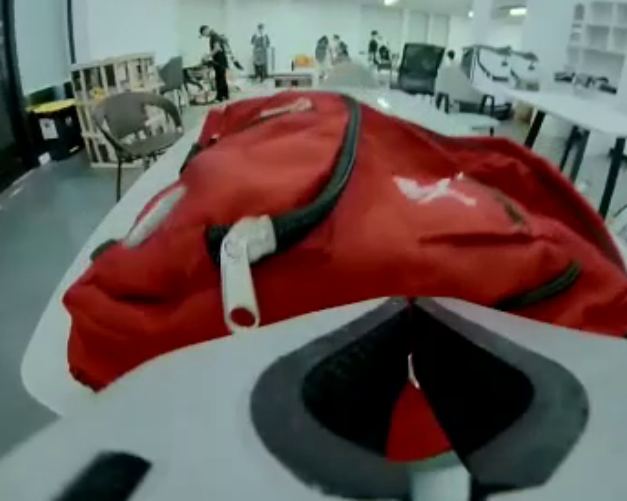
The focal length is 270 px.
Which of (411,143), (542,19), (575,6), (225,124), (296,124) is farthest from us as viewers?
(542,19)

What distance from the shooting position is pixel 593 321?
0.143 m

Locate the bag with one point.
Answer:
(370, 212)

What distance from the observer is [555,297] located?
158 millimetres

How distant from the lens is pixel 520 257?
149mm

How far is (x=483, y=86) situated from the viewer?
108.41 inches

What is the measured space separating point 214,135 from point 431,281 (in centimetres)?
30.6

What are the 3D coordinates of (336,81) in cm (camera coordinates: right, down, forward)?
(8.7, -101.9, 148.5)

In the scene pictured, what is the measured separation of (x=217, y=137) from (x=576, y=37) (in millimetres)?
4349

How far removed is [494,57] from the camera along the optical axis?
2.482 meters

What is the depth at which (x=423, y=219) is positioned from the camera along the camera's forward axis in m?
0.155

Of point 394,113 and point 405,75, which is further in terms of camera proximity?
point 405,75

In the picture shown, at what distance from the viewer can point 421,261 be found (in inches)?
5.48

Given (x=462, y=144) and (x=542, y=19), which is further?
(x=542, y=19)

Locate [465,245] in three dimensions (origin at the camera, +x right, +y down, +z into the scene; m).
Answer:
(0.088, 0.001, 0.148)

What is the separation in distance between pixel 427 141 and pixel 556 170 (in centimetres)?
18.0

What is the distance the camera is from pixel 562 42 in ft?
6.307

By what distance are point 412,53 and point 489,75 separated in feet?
4.611
